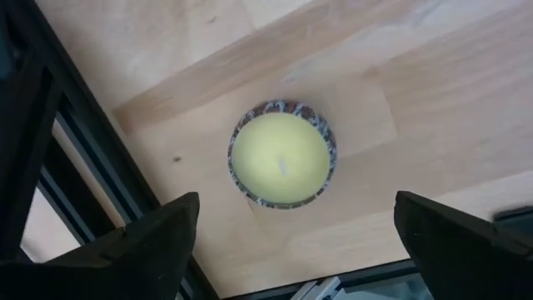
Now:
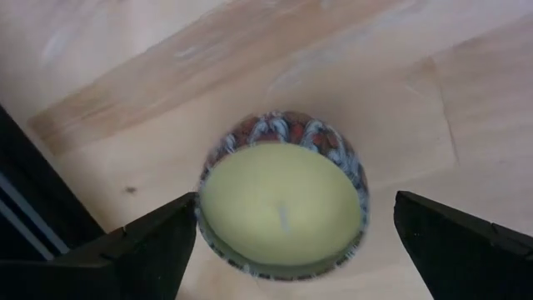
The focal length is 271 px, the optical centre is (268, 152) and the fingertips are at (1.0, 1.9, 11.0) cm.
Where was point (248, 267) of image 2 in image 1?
[259, 200]
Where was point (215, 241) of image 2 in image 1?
[238, 181]
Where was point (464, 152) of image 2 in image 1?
[402, 127]
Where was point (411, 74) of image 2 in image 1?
[363, 77]
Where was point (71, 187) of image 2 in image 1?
[134, 158]
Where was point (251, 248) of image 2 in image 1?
[262, 188]
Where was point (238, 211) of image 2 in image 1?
[255, 160]
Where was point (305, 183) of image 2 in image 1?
[296, 138]
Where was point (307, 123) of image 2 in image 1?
[297, 104]
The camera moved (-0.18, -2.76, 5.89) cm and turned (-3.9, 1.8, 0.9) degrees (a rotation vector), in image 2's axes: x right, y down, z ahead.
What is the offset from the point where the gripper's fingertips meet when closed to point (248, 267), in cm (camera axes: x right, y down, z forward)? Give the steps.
In image 1: (259, 200)
Lens distortion: small
Without the rotation = (259, 200) rotated by (3.9, -1.8, -0.9) degrees = (251, 181)
Disparity in y = 181 − 267 = -86 px
Pixels from centre = 181 − 152 = 29 px
Depth = (focal length × move down − pixels from centre × move ahead) ÷ disparity = (271 × (-2.76) − 29 × 5.89) ÷ (-86) = (-747.96 − 170.81) ÷ (-86) = -918.77 ÷ (-86) = 10.7 cm
Right of the camera = (x − centre x) × depth ÷ focal length = (248 − 268) × 10.7 ÷ 271 = -0.8 cm
Down from the camera = (y − centre y) × depth ÷ focal length = (267 − 152) × 10.7 ÷ 271 = 4.5 cm
Offset = (right, down, depth) − fingertips = (-0.8, 4.5, 10.7) − (1.0, 1.9, 11.0) = (-1.8, 2.6, -0.3) cm
If I closed now, would that point be between the fingertips? no
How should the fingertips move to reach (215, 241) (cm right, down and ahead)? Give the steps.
In image 1: (238, 181)
Lens distortion: small
Without the rotation = (238, 181) rotated by (3.9, -1.8, -0.9) degrees = (230, 163)
Disparity in y = 163 − 241 = -78 px
Pixels from centre = 163 − 152 = 11 px
Depth = (focal length × move down − pixels from centre × move ahead) ÷ disparity = (271 × (-2.76) − 11 × 5.89) ÷ (-78) = (-747.96 − 64.79) ÷ (-78) = -812.75 ÷ (-78) = 10.4 cm
Right of the camera = (x − centre x) × depth ÷ focal length = (215 − 268) × 10.4 ÷ 271 = -2.0 cm
Down from the camera = (y − centre y) × depth ÷ focal length = (241 − 152) × 10.4 ÷ 271 = 3.4 cm
Offset = (right, down, depth) − fingertips = (-2.0, 3.4, 10.4) − (1.0, 1.9, 11.0) = (-3.0, 1.5, -0.6) cm
If I closed now, would that point be between the fingertips? maybe
